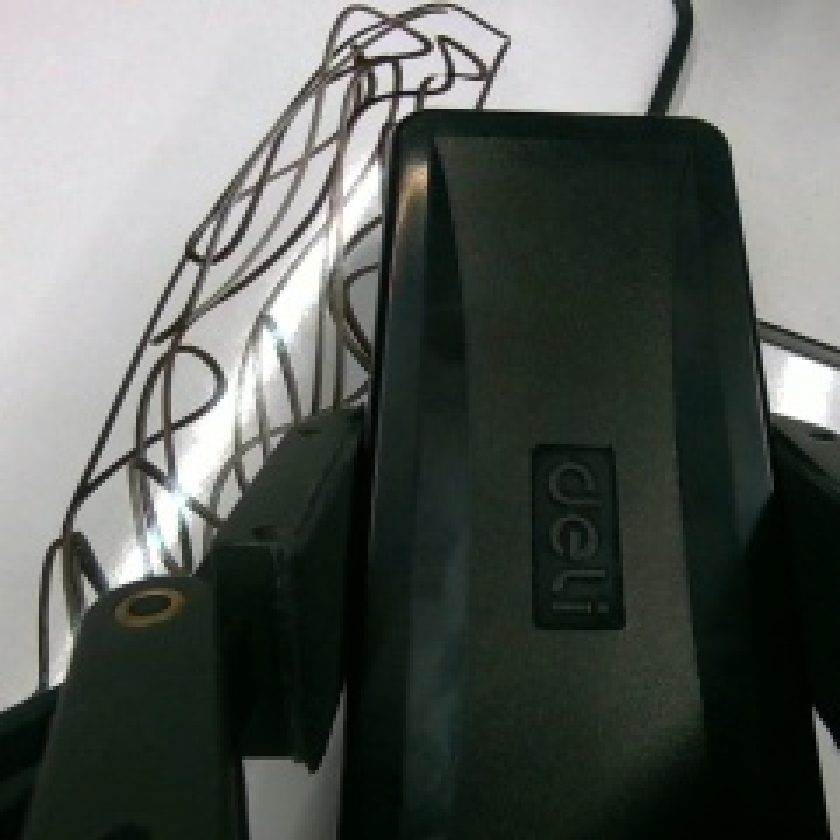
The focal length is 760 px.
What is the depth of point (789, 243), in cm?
14.2
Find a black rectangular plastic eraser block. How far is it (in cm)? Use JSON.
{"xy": [579, 701], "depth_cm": 6.9}
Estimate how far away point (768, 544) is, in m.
0.076
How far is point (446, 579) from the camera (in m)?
0.073
